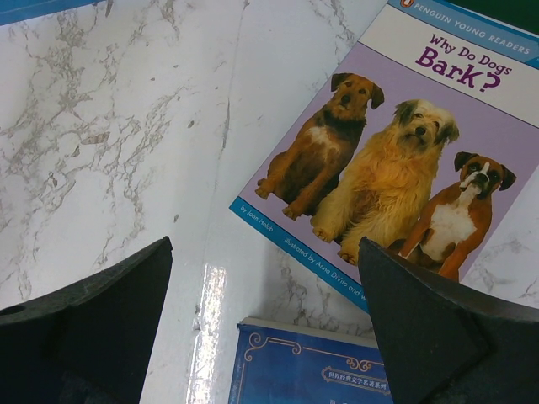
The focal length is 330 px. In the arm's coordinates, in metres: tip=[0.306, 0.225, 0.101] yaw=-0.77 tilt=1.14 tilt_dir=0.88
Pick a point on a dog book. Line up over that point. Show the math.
Dog book: at (410, 156)
Spot straight below the gripper: (286, 264)
Offset right in the image ≈ 0.089 m
Offset up in the image ≈ 0.072 m
Image right, in the arm's axes = (cos(yaw), sin(yaw)) = (cos(-0.77), sin(-0.77)) = (0.718, -0.696)
Image up, in the arm's axes = (-sin(yaw), cos(yaw)) = (0.696, 0.718)
Move = offset right × image right + offset up × image up = 0.089 × (0.718, -0.696) + 0.072 × (0.696, 0.718) = (0.114, -0.010) m
Goal = tip + move = (0.306, 0.225) + (0.114, -0.010) = (0.420, 0.215) m
Distance to move = √(0.114² + (-0.010)²) = 0.114 m
Lined up before moving (within 0.02 m)? 0.114 ≥ 0.02, so no
